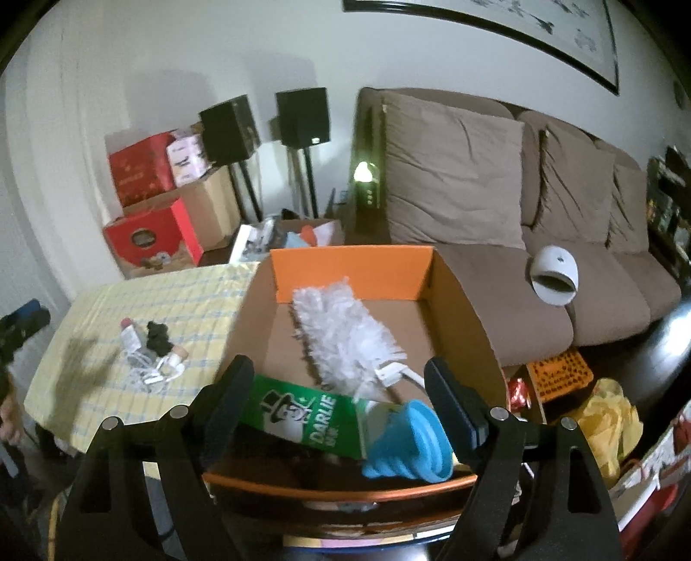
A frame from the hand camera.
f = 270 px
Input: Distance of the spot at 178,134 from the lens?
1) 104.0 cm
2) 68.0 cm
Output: 2) 68.0 cm
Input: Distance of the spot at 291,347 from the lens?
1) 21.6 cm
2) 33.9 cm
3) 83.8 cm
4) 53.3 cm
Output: 2) 33.9 cm
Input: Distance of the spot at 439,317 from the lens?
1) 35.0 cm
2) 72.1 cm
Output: 1) 35.0 cm
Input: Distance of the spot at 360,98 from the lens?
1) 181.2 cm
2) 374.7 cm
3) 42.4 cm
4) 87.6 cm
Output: 4) 87.6 cm
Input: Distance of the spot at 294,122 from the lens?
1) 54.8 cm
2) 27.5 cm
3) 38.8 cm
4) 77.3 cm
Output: 4) 77.3 cm
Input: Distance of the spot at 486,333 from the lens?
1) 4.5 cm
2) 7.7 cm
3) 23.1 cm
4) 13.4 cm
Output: 3) 23.1 cm
